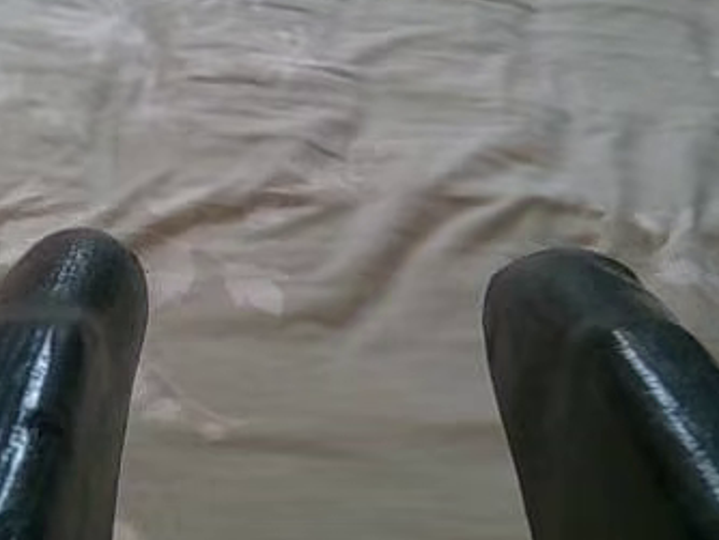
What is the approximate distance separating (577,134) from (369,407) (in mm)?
268

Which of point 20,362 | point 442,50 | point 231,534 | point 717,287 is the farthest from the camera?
point 442,50

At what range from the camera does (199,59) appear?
572mm

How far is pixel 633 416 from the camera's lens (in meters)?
0.072

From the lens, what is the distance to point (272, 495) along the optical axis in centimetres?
37.7

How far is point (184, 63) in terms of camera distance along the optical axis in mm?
565

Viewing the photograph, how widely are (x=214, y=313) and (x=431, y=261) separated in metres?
0.126

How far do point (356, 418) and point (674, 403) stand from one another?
0.346m

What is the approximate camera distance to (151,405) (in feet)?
1.288

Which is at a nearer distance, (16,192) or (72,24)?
(16,192)

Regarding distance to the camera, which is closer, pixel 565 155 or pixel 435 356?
pixel 435 356

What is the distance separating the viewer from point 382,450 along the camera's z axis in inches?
15.85

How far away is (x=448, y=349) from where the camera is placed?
17.65 inches

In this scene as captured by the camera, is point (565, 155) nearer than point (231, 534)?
No

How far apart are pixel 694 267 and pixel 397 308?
0.597ft

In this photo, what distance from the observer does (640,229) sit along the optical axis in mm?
531

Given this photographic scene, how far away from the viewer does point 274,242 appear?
1.553 feet

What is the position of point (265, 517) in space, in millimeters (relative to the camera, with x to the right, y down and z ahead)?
(-41, 105, 370)

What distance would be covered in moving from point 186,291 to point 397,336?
11.0 centimetres

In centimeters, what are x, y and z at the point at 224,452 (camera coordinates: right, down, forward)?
(-6.1, 8.2, 38.5)

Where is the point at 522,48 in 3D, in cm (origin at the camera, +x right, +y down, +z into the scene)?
(11.7, -16.3, 64.8)

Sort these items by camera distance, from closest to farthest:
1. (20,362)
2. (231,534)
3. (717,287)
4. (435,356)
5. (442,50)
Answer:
(20,362), (231,534), (435,356), (717,287), (442,50)

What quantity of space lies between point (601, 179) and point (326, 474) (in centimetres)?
27.7
